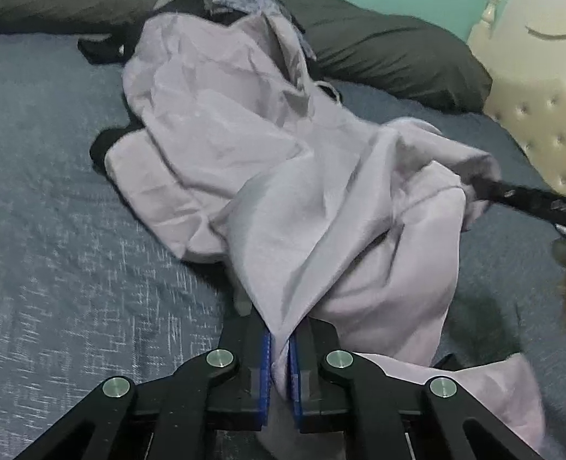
the spot at [319, 31] distance from lens:
81.2 centimeters.
estimated depth of the spot at [285, 6]:
79.2 centimeters.
dist the spot at [319, 31] to the spot at [133, 190]:
75.9 centimeters.
sensor-to-spot at [37, 242] distance:
25.9 centimeters.
the spot at [133, 190] camera depth:
31.2 centimeters.
sensor-to-spot at [29, 125] distance:
36.1 centimeters.
